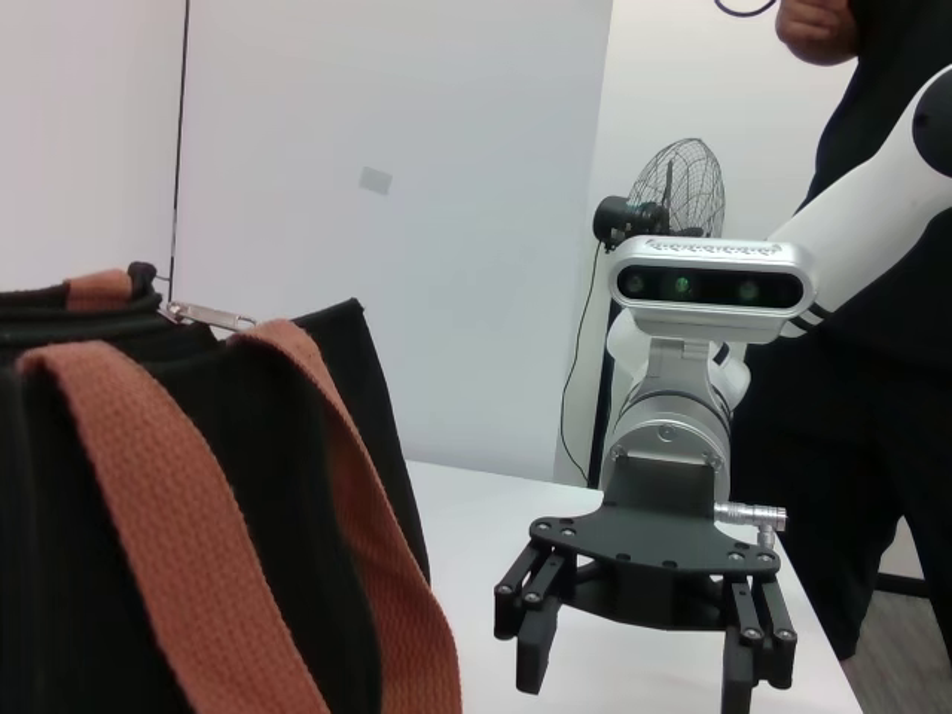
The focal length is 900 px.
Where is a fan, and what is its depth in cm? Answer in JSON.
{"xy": [689, 185], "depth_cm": 283.4}
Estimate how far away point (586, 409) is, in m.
3.031
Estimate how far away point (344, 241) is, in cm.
87.2
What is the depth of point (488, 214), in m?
0.848
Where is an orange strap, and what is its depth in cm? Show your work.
Location: (100, 290)
Opposite edges: (69, 292), (132, 288)
Span in pixels = √((132 - 69)² + (292 - 288)²) = 63 px
True span ≈ 2.0 cm
Distance = focal length · true span / span in pixels = 900 · 2.0 / 63 = 28.6 cm
